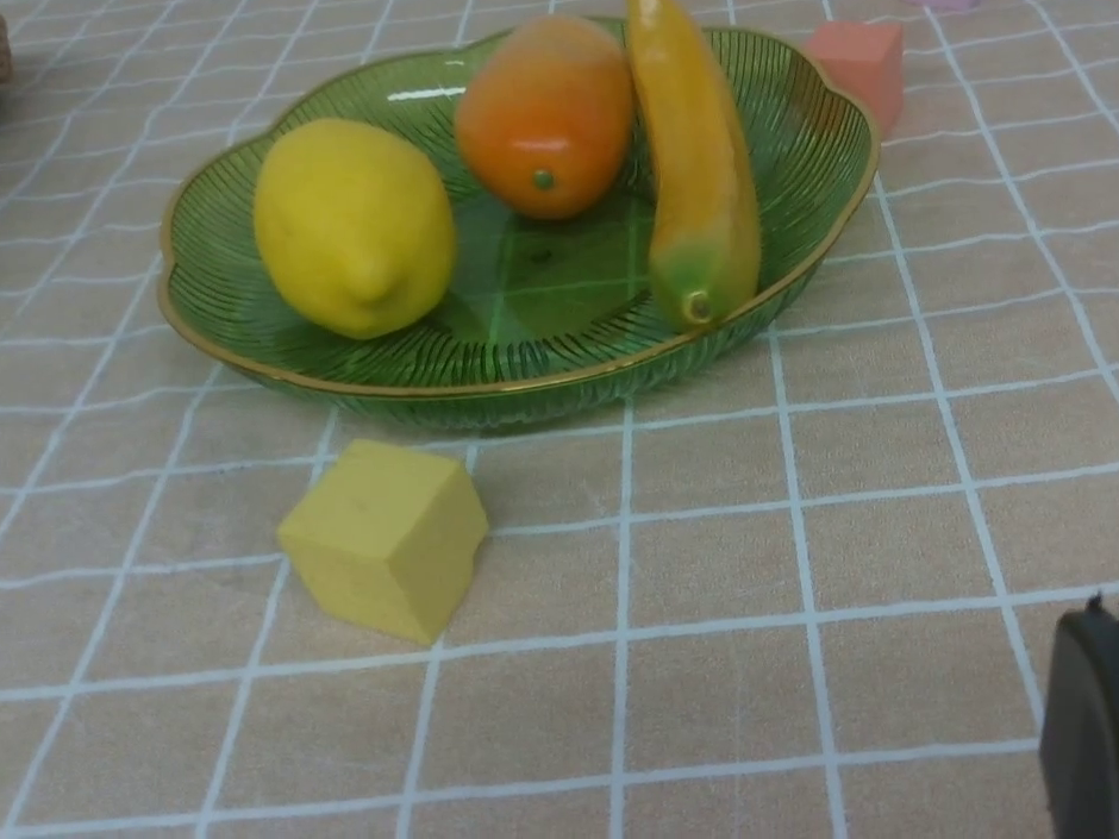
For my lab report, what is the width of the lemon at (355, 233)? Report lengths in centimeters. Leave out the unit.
6.2
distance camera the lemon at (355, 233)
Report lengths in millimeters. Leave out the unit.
334
